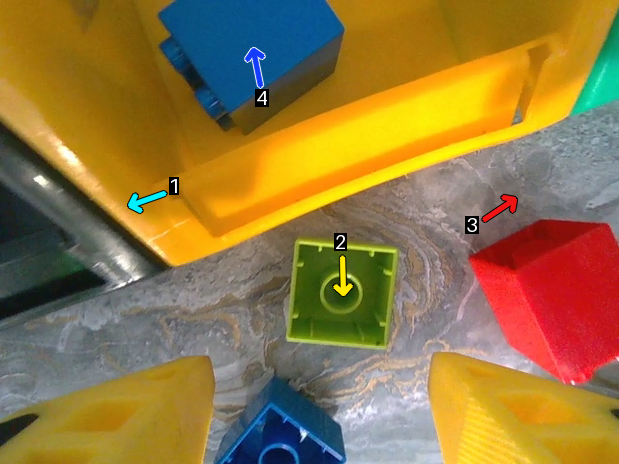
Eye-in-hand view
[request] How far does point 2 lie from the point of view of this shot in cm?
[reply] approximately 13 centimetres
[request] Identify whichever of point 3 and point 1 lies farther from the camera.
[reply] point 3
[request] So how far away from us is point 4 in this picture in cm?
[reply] approximately 10 centimetres
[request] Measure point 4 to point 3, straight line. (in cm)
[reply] approximately 10 centimetres
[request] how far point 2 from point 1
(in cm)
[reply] approximately 7 centimetres
